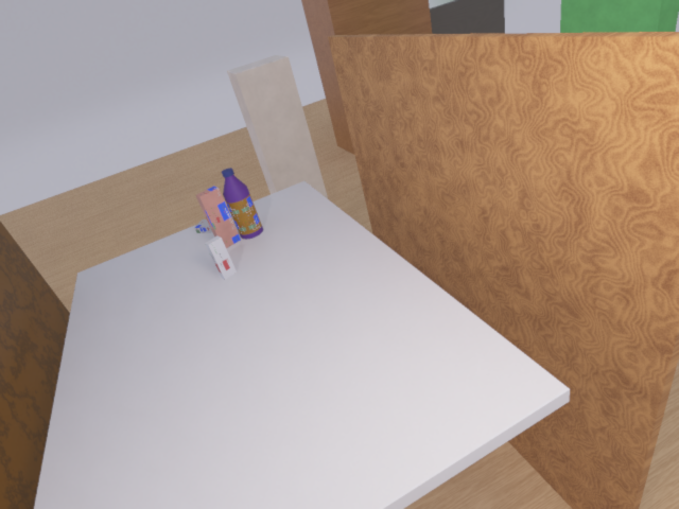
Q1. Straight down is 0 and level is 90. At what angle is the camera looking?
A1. approximately 58°

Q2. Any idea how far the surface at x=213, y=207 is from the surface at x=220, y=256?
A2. approximately 167 mm

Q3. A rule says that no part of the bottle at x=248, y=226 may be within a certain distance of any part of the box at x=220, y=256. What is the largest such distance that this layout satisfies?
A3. approximately 144 mm

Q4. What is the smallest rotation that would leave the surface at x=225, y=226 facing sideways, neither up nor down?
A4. approximately 0°

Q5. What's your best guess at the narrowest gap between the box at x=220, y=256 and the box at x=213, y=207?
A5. approximately 123 mm

